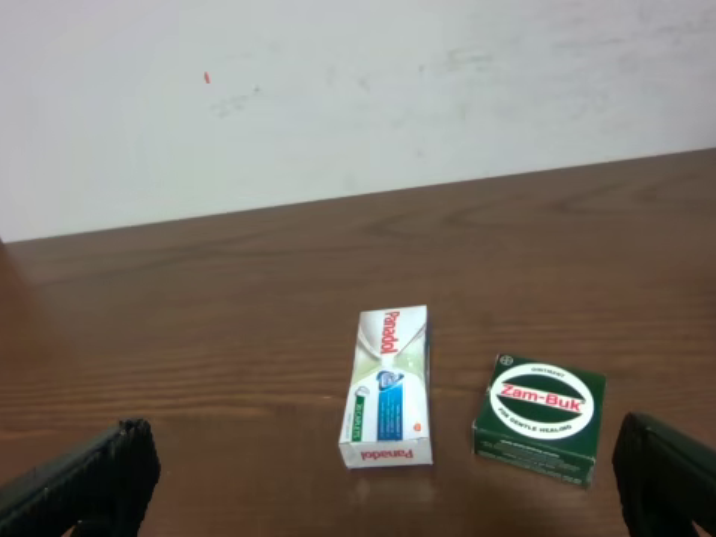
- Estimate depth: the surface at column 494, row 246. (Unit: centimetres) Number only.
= 46.1
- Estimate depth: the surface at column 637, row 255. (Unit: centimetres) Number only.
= 41.0
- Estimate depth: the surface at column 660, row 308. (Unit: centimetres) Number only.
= 35.0
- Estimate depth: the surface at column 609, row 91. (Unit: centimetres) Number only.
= 53.9
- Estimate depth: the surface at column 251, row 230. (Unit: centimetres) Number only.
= 57.9
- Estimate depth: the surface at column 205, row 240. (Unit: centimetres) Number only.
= 57.5
